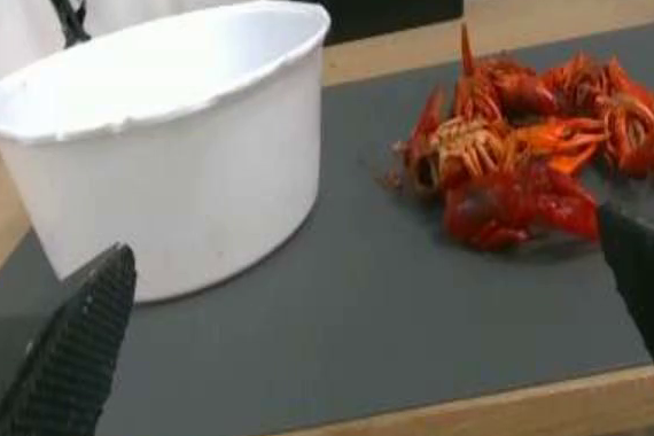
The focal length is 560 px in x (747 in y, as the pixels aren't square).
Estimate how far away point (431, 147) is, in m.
0.37
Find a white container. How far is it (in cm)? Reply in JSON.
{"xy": [164, 137], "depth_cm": 29.2}
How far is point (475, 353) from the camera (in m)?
0.26
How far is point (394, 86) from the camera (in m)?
0.59
